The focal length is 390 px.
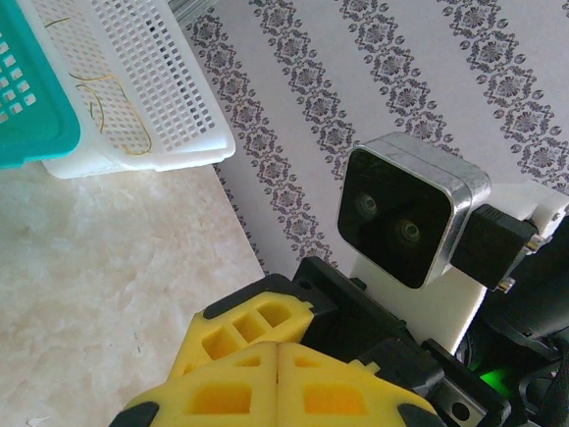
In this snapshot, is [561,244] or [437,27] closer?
[561,244]

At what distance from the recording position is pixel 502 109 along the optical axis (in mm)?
601

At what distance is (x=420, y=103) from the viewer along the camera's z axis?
2.094 ft

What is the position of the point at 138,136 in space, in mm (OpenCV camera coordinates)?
(-197, -103, 518)

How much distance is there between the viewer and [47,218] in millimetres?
352

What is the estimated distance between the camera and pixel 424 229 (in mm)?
125

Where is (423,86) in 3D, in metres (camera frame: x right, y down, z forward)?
(0.225, -0.205, 0.634)

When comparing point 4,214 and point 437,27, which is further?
point 437,27

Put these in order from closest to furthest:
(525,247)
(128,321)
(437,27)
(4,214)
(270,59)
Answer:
1. (525,247)
2. (4,214)
3. (128,321)
4. (437,27)
5. (270,59)

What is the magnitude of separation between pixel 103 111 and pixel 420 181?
46.2 centimetres

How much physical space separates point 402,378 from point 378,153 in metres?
0.073

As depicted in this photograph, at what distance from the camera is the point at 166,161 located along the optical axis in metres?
0.369

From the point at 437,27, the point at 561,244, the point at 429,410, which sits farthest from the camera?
the point at 437,27

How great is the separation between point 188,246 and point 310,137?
0.313 meters

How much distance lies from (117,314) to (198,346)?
0.968 ft

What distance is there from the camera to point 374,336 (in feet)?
0.477

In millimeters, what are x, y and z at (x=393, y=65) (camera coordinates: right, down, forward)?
(180, -244, 644)

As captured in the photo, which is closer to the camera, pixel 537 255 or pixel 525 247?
pixel 525 247

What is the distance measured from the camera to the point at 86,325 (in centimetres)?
34.0

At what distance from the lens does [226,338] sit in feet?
0.416

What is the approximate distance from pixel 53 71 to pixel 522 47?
2.037 feet

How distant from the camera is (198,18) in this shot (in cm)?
74.5

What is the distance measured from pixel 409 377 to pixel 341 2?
26.56 inches
